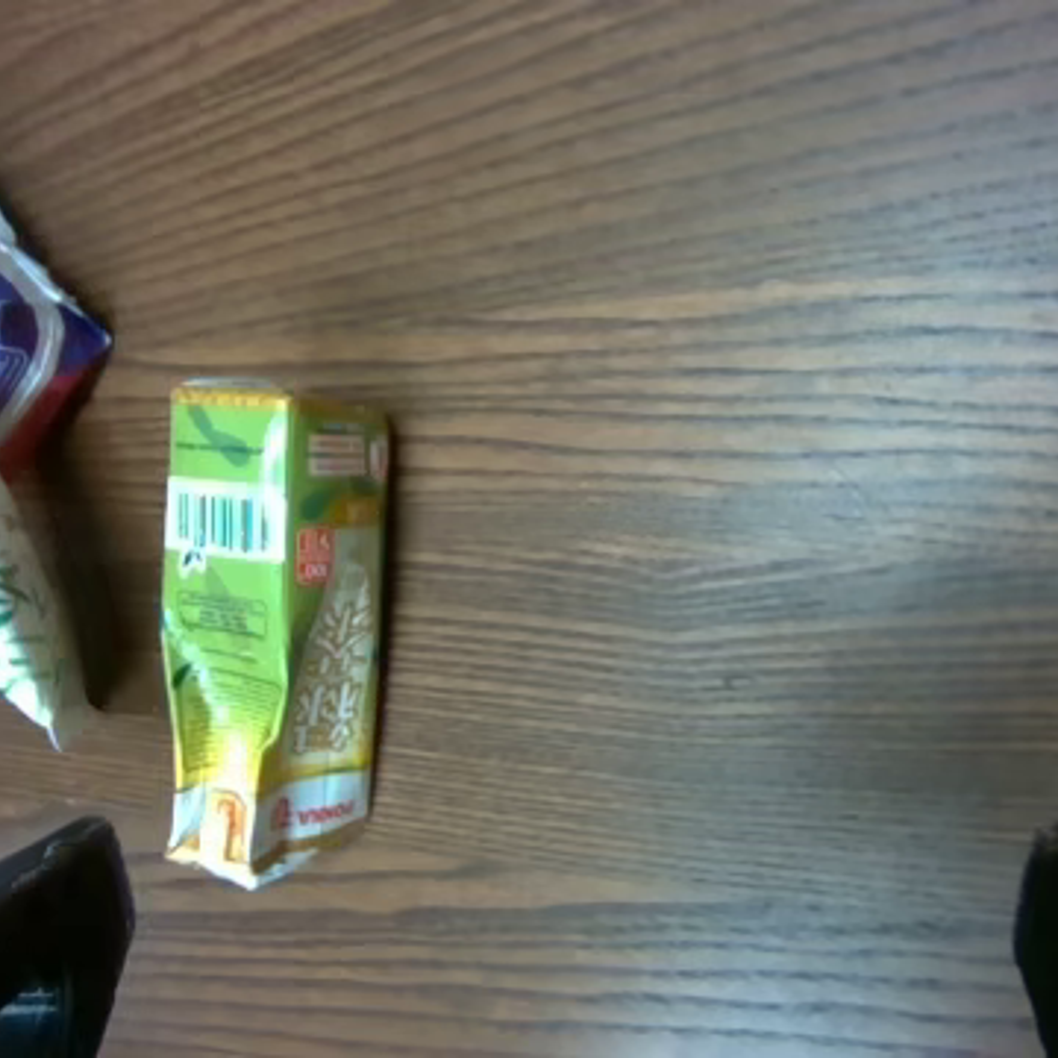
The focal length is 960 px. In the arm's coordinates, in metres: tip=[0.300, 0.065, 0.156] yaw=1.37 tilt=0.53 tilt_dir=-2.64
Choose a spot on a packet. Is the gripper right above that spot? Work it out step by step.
Packet: pixel (277, 456)
Where the gripper would land: (792, 640)
Error right in the image ≈ -0.124 m
Error up in the image ≈ 0.047 m
Image right, in the arm's axes = (cos(yaw), sin(yaw)) = (cos(1.37), sin(1.37)) = (0.199, 0.980)
Image up, in the arm's axes = (-sin(yaw), cos(yaw)) = (-0.980, 0.199)
Move = error right × image right + error up × image up = -0.124 × (0.199, 0.980) + 0.047 × (-0.980, 0.199) = (-0.071, -0.112) m
Goal = tip + move = (0.300, 0.065) + (-0.071, -0.112) = (0.229, -0.047) m
Length of the move = √((-0.071)² + (-0.112)²) = 0.133 m
Lined up (within 0.02 m)? 0.133 ≥ 0.02, so no
